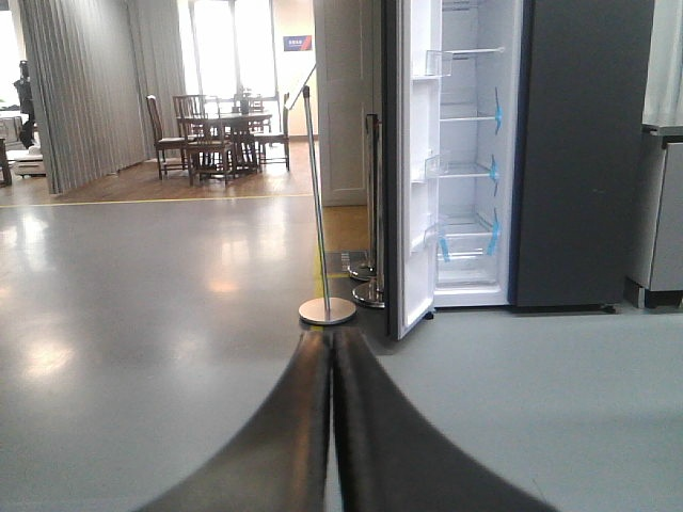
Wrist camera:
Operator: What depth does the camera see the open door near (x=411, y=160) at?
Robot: I'd say 73.7 in.
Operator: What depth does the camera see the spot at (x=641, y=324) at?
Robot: I'd say 83.3 in.
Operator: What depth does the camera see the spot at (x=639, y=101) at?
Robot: I'd say 80.4 in.
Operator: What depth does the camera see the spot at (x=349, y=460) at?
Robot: I'd say 3.0 in.
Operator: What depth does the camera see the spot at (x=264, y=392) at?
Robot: I'd say 69.9 in.
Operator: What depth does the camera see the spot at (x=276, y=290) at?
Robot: I'd say 105.6 in.
